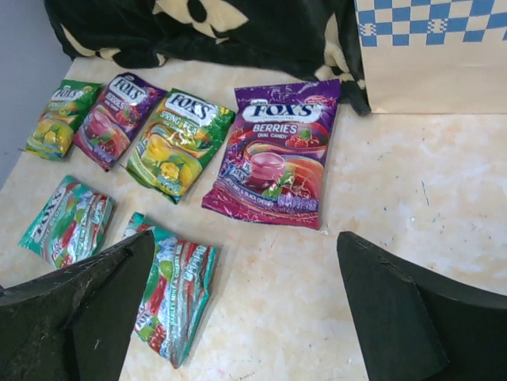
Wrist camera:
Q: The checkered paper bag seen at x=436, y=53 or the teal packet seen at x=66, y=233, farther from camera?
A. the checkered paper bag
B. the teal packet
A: B
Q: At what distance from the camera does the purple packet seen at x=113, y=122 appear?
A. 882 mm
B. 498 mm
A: B
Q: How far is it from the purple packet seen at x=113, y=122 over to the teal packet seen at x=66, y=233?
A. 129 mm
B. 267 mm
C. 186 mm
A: C
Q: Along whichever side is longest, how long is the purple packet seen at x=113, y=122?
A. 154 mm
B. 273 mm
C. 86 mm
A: A
